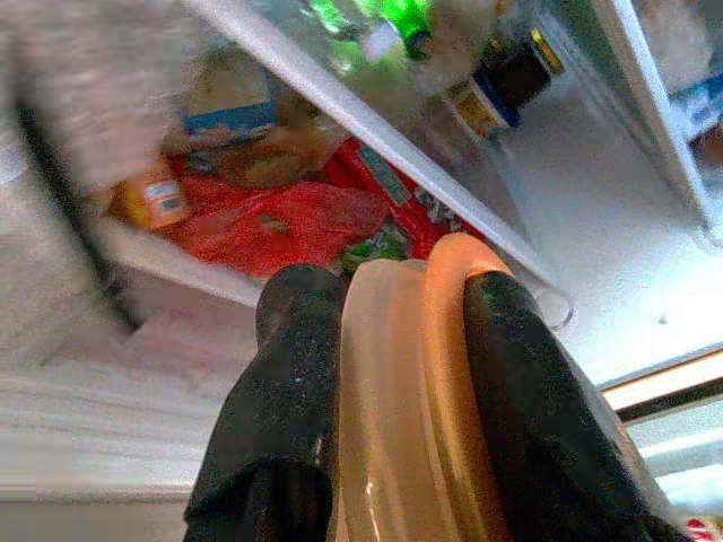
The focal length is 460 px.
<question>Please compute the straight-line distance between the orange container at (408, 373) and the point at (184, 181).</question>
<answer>Looks like 0.362 meters.</answer>
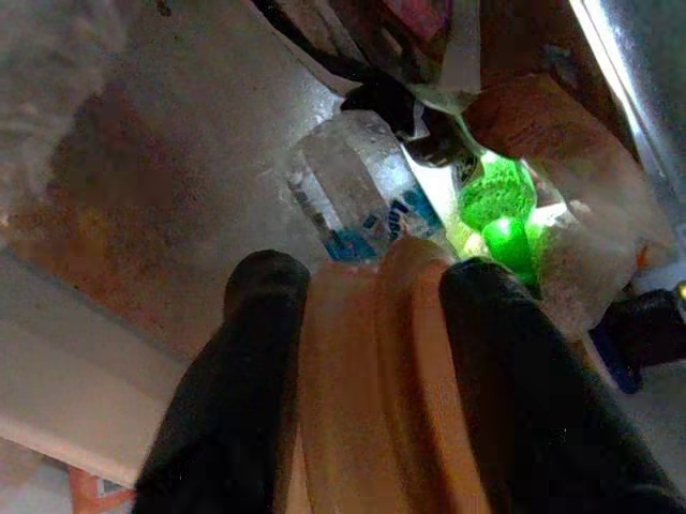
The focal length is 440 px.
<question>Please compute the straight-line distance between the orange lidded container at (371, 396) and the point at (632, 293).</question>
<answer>Looks like 0.431 meters.</answer>
